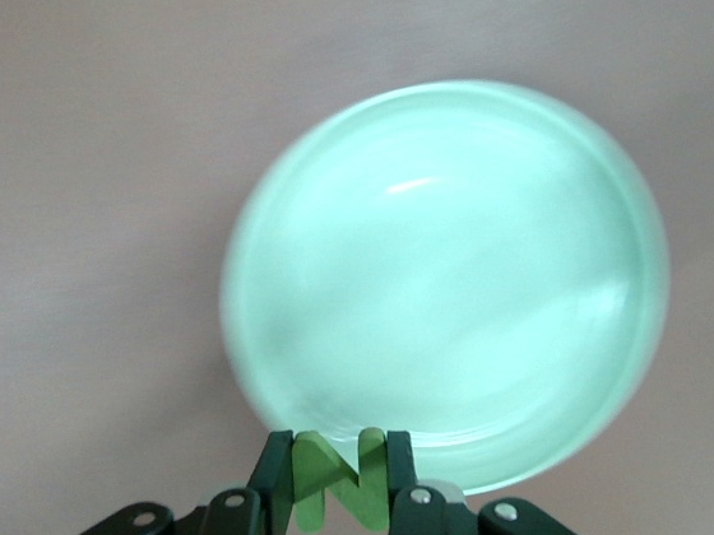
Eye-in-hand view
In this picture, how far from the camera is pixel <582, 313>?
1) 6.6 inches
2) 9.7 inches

2) 9.7 inches

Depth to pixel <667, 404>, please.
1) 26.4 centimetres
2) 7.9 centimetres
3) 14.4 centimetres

1) 26.4 centimetres

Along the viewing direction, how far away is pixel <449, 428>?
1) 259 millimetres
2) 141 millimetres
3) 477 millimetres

1) 259 millimetres

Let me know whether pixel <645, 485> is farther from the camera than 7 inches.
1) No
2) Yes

2) Yes

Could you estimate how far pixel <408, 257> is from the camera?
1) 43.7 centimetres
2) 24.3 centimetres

2) 24.3 centimetres

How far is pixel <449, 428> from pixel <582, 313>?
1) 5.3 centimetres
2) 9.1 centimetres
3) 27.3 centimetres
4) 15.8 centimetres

2) 9.1 centimetres

